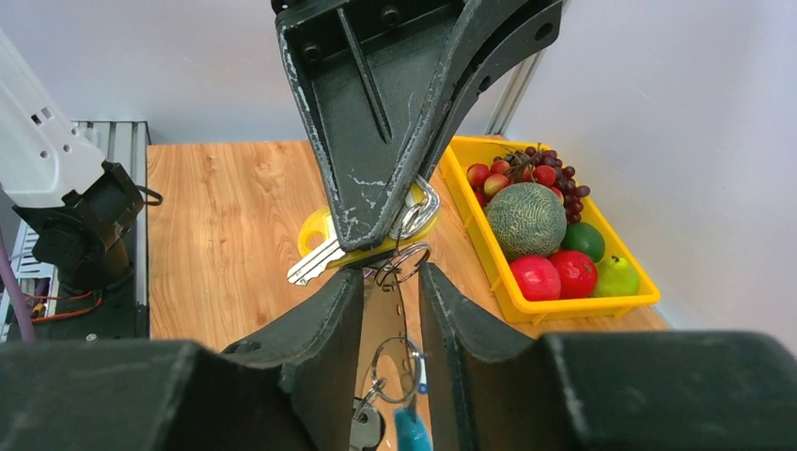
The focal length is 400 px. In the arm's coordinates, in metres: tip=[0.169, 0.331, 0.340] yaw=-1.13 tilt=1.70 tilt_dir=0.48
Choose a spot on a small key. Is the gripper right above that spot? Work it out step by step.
Small key: pixel (327, 253)
Spot straight below the gripper: (378, 271)
Error right in the picture ≈ -0.020 m
Error up in the picture ≈ -0.012 m, after correcting for the viewing angle (in raw pixels, the point is above the landing spot)
Picture right, in the arm's axes = (cos(yaw), sin(yaw)) = (cos(-1.13), sin(-1.13)) = (0.427, -0.904)
Picture up, in the arm's axes = (-sin(yaw), cos(yaw)) = (0.904, 0.427)
Move = error right × picture right + error up × picture up = -0.020 × (0.427, -0.904) + (-0.012) × (0.904, 0.427) = (-0.019, 0.013) m
Goal = tip + move = (0.169, 0.331) + (-0.019, 0.013) = (0.150, 0.344) m
Length of the move = √((-0.019)² + 0.013²) = 0.023 m
Lined up (within 0.02 m)? 0.023 ≥ 0.02, so no
